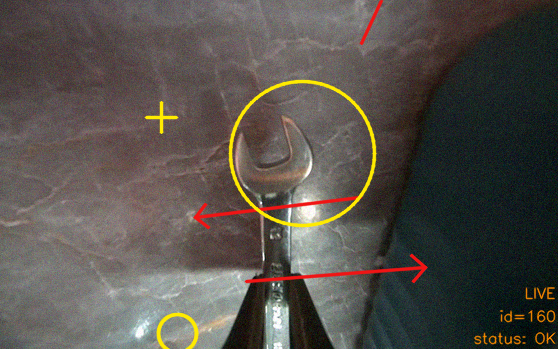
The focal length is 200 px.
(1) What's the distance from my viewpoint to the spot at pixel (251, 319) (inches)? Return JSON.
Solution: {"value_in": 2.6}
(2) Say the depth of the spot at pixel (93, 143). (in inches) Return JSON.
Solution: {"value_in": 3.0}
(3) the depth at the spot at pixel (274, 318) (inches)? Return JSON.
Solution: {"value_in": 3.4}
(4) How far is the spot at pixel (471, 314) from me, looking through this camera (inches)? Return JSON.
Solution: {"value_in": 2.2}
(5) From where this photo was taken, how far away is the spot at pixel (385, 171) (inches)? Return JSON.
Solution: {"value_in": 3.7}
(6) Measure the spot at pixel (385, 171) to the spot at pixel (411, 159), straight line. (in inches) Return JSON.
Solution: {"value_in": 0.5}
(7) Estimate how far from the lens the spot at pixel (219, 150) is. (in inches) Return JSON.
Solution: {"value_in": 3.3}
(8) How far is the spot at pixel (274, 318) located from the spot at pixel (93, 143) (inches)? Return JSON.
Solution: {"value_in": 3.9}
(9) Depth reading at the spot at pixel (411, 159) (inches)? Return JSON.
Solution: {"value_in": 3.7}
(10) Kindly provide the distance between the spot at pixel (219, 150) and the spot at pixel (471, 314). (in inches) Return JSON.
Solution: {"value_in": 3.8}
